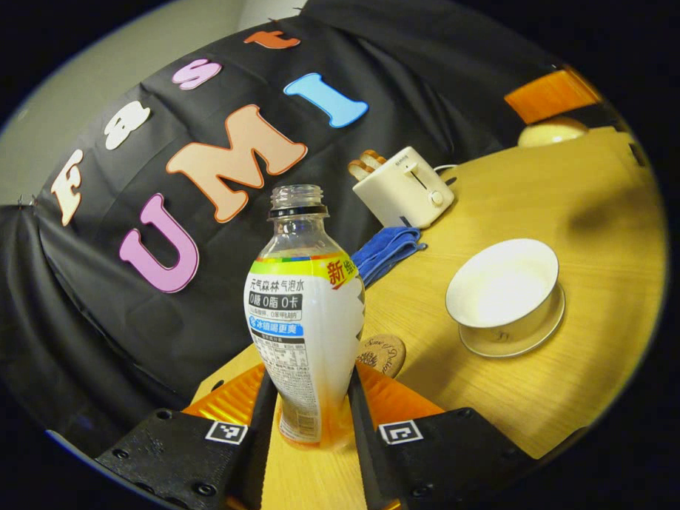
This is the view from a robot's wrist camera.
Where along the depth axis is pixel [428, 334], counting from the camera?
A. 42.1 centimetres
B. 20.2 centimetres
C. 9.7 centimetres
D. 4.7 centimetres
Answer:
B
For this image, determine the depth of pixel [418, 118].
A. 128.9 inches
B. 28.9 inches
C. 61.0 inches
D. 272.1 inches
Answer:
B
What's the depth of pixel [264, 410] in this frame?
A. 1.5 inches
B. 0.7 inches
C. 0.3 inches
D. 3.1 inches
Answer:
D
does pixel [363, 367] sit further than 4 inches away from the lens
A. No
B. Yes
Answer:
B
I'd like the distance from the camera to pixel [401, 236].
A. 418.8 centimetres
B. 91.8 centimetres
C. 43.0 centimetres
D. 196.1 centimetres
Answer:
C
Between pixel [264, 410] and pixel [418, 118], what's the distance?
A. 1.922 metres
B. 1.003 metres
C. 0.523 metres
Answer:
B
